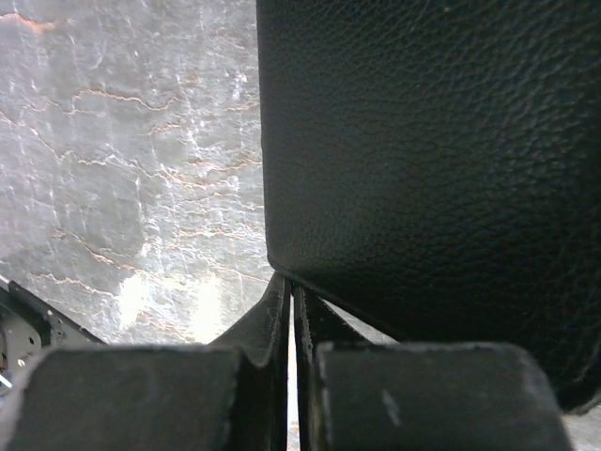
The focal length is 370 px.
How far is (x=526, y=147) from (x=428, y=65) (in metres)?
0.029

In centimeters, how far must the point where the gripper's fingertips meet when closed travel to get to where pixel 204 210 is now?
5.4

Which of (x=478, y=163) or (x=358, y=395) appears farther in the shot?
(x=478, y=163)

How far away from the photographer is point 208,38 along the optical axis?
14.4 centimetres

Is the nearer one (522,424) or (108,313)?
(522,424)

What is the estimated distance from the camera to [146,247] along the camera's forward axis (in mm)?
196

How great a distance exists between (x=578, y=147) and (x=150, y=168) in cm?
16.6

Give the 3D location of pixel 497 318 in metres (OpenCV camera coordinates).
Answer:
(0.043, 0.020, 0.079)

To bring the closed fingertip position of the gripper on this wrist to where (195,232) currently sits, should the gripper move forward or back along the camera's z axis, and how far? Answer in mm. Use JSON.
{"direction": "forward", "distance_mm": 27}

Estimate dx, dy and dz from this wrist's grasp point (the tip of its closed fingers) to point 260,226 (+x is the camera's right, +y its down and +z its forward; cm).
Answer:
(-1.4, -2.0, 0.9)

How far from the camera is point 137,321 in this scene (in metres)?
0.218

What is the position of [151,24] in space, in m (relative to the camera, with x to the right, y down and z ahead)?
(-0.062, -0.085, 0.154)

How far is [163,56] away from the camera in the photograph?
0.512 feet

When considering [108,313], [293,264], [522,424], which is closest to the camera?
[522,424]

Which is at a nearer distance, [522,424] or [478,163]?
[522,424]

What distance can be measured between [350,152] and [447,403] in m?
0.079

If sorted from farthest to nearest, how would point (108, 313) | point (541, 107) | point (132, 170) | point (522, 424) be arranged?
point (108, 313), point (132, 170), point (541, 107), point (522, 424)

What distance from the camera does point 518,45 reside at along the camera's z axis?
73 mm

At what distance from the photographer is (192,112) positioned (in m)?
0.157

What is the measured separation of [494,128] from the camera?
77 millimetres

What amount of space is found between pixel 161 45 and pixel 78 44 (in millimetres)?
54

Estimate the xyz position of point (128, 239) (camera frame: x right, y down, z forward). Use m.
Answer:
(-0.093, 0.007, 0.200)

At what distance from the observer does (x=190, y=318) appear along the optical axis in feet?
0.642

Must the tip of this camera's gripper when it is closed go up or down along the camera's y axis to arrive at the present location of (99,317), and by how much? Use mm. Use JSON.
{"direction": "down", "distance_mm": 38}

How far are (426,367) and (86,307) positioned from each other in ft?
0.849

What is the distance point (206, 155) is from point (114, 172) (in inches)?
2.49

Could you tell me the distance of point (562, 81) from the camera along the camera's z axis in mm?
69
